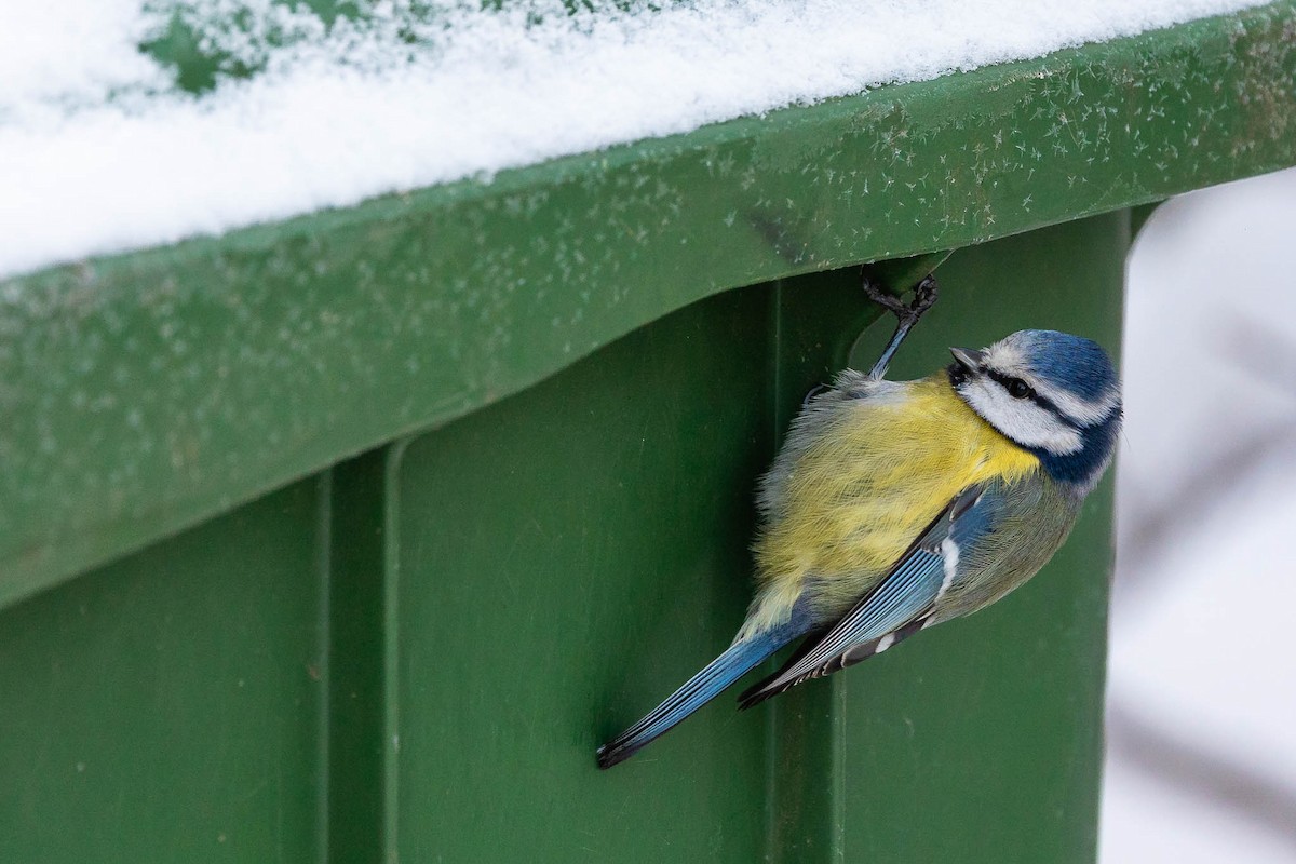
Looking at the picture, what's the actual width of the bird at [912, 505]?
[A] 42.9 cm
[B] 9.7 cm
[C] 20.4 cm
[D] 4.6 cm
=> [D] 4.6 cm
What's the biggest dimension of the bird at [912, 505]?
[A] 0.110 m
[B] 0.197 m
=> [A] 0.110 m
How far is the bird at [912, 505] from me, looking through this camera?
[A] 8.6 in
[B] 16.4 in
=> [B] 16.4 in
